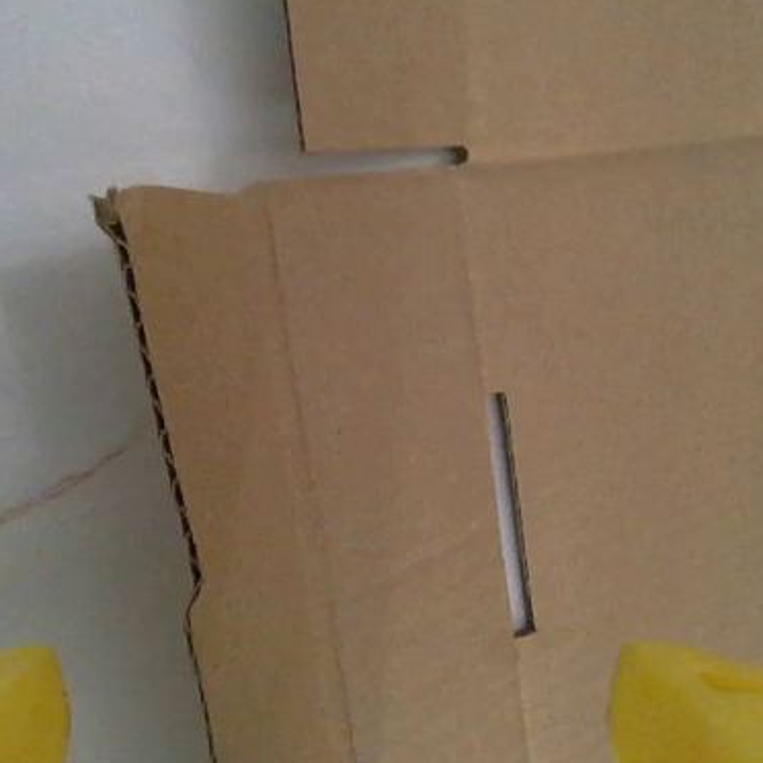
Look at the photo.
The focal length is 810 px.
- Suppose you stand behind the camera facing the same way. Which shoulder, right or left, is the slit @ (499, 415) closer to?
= right
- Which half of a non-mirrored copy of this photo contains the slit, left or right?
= right
